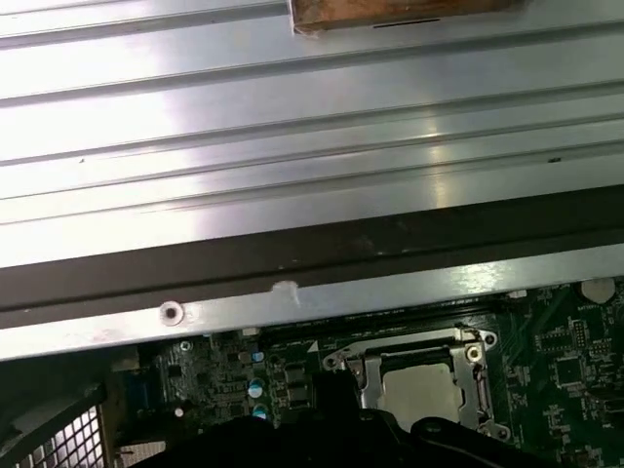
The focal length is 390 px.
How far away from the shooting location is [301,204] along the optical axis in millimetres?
256

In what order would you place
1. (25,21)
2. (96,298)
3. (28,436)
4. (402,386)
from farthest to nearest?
1. (25,21)
2. (402,386)
3. (28,436)
4. (96,298)

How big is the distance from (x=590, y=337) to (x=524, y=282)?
202mm

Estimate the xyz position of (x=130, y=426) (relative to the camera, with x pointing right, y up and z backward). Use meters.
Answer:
(-0.097, -0.102, -0.208)

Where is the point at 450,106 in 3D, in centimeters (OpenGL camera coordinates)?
(9.4, 8.7, -25.6)

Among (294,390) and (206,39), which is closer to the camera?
(294,390)

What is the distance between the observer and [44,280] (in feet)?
0.245

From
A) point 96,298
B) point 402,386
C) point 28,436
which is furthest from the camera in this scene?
point 402,386

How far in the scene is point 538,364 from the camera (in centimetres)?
22.7

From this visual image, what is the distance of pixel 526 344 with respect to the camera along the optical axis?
8.93 inches

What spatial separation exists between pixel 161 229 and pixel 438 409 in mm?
201

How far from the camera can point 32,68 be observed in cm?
24.8

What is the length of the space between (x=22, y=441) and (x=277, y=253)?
0.431ft

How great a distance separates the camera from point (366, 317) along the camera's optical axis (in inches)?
8.88

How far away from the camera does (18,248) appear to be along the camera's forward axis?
0.803 ft

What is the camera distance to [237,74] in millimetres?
251

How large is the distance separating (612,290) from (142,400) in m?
0.277

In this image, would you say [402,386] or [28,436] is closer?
[28,436]

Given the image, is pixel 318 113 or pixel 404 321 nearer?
pixel 404 321

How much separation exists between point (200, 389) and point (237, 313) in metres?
0.171

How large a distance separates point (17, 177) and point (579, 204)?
11.75 inches

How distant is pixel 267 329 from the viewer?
222mm

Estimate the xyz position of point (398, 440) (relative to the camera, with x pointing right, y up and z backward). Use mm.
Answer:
(23, -53, -100)
